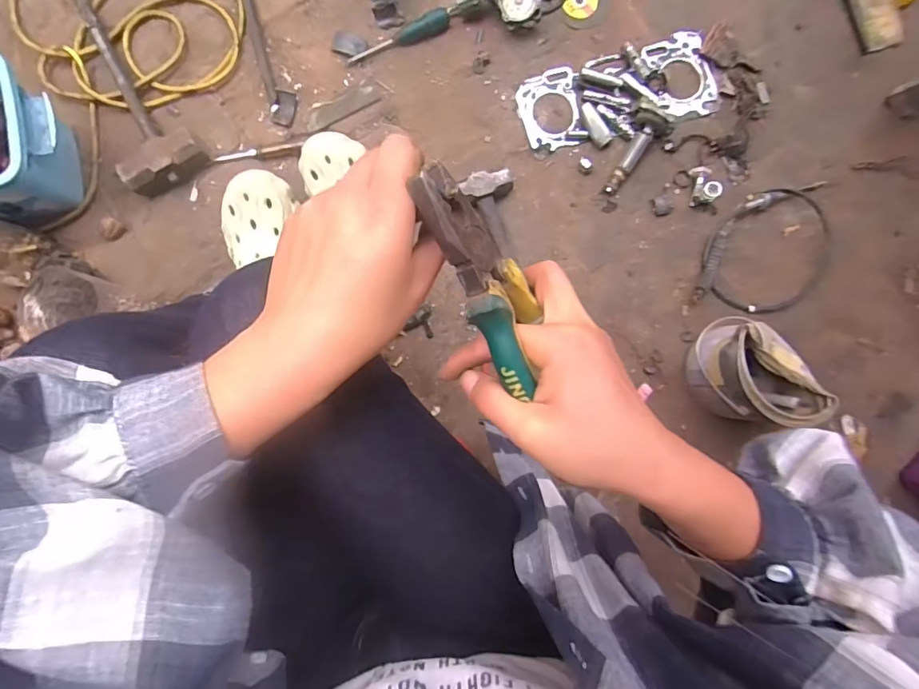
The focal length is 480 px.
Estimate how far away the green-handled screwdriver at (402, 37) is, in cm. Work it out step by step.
Edges: (348, 66), (451, 14)
Actual span across the line of sight ≈ 18.6 cm
Span in the image = sqrt((451 - 348)^2 + (66 - 14)^2) = 115 px
Distance = focal length * actual span / span in the image = 480 * 18.6 / 115 = 77.6 cm
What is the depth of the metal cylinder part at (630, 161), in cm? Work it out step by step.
Edges: (649, 127), (606, 196)
Actual span across the line of sight ≈ 12.8 cm
Span in the image = sqrt((649 - 606)^2 + (196 - 127)^2) = 81 px
Distance = focal length * actual span / span in the image = 480 * 12.8 / 81 = 75.9 cm
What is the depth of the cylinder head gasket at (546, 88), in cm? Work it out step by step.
Edges: (542, 73), (557, 149)
Actual span across the line of sight ≈ 12.7 cm
Span in the image = sqrt((557 - 542)^2 + (149 - 73)^2) = 77 px
Distance = focal length * actual span / span in the image = 480 * 12.7 / 77 = 79.2 cm
